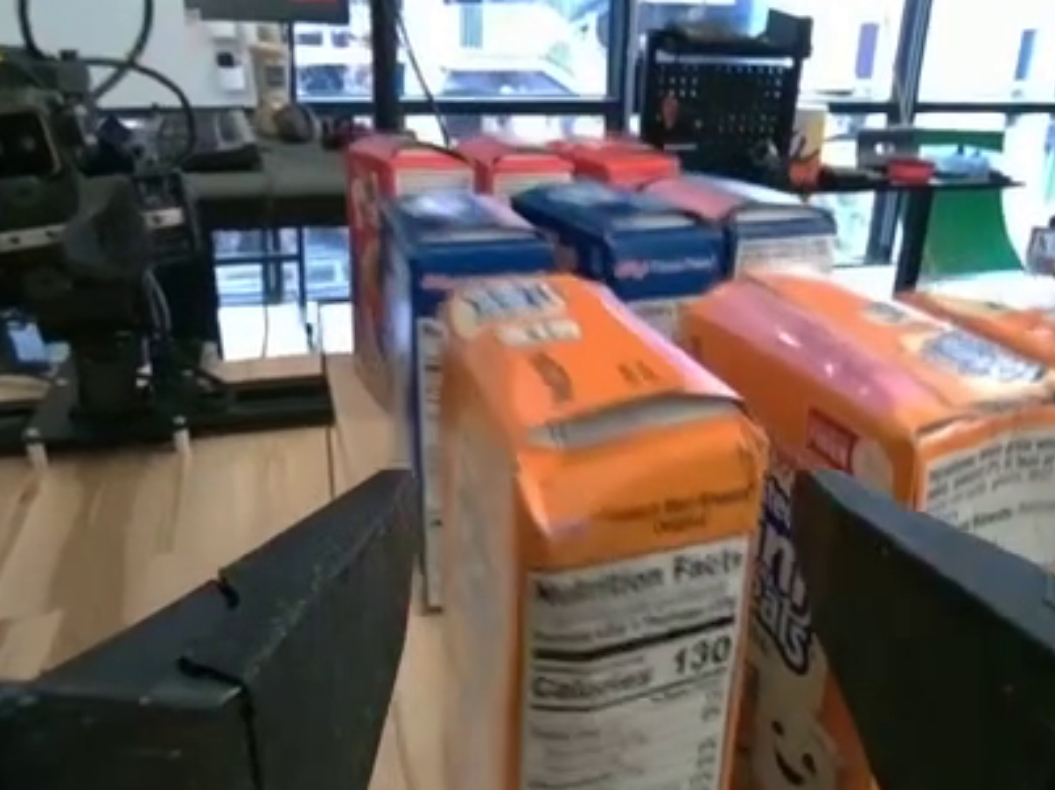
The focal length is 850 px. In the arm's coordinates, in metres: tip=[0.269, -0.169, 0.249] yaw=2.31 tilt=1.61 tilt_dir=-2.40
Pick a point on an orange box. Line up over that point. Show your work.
Orange box: at (607, 455)
Spot straight below the gripper: (612, 507)
Offset right in the picture ~ -0.002 m
Offset up in the picture ~ 0.003 m
Picture right, in the arm's axes = (cos(yaw), sin(yaw)) = (cos(2.31), sin(2.31)) = (-0.674, 0.739)
Picture up, in the arm's axes = (-sin(yaw), cos(yaw)) = (-0.739, -0.674)
Move = offset right * picture right + offset up * picture up = -0.002 * (-0.674, 0.739) + 0.003 * (-0.739, -0.674) = (-0.001, -0.004) m
Goal = tip + move = (0.269, -0.169) + (-0.001, -0.004) = (0.268, -0.173) m
Length of the move = sqrt((-0.001)**2 + (-0.004)**2) = 0.004 m
Lined up already (within 0.02 m)? 0.004 < 0.02, so yes
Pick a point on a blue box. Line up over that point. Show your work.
Blue box: at (455, 237)
Spot straight below the gripper: (612, 507)
Offset right in the picture ~ -0.033 m
Offset up in the picture ~ 0.141 m
Picture right, in the arm's axes = (cos(yaw), sin(yaw)) = (cos(2.31), sin(2.31)) = (-0.674, 0.739)
Picture up, in the arm's axes = (-sin(yaw), cos(yaw)) = (-0.739, -0.674)
Move = offset right * picture right + offset up * picture up = -0.033 * (-0.674, 0.739) + 0.141 * (-0.739, -0.674) = (-0.082, -0.119) m
Goal = tip + move = (0.269, -0.169) + (-0.082, -0.119) = (0.187, -0.288) m
Length of the move = sqrt((-0.082)**2 + (-0.119)**2) = 0.145 m
Lined up already (within 0.02 m)? 0.145 >= 0.02, so no
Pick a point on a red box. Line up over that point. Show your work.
Red box: at (513, 166)
Spot straight below the gripper: (612, 507)
Offset right in the picture ~ -0.021 m
Offset up in the picture ~ 0.295 m
Picture right, in the arm's axes = (cos(yaw), sin(yaw)) = (cos(2.31), sin(2.31)) = (-0.674, 0.739)
Picture up, in the arm's axes = (-sin(yaw), cos(yaw)) = (-0.739, -0.674)
Move = offset right * picture right + offset up * picture up = -0.021 * (-0.674, 0.739) + 0.295 * (-0.739, -0.674) = (-0.204, -0.214) m
Goal = tip + move = (0.269, -0.169) + (-0.204, -0.214) = (0.065, -0.383) m
Length of the move = sqrt((-0.204)**2 + (-0.214)**2) = 0.296 m
Lined up already (within 0.02 m)? 0.296 >= 0.02, so no
